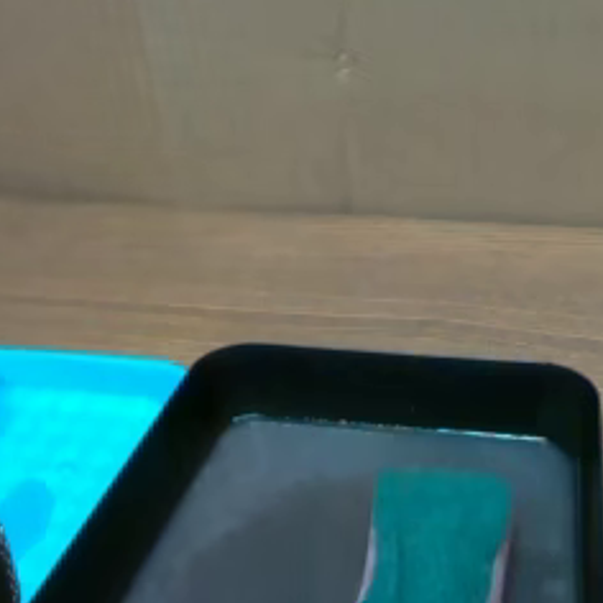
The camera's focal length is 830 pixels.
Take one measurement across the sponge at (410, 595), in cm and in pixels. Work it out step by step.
Actual span: about 4.8 cm
Opposite edges: (359, 593), (499, 599)
Span in pixels = sqrt((499 - 359)^2 + (599 - 593)^2) = 140 px
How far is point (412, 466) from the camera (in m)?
0.38
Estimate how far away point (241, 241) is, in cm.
61.6
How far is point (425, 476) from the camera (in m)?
0.33
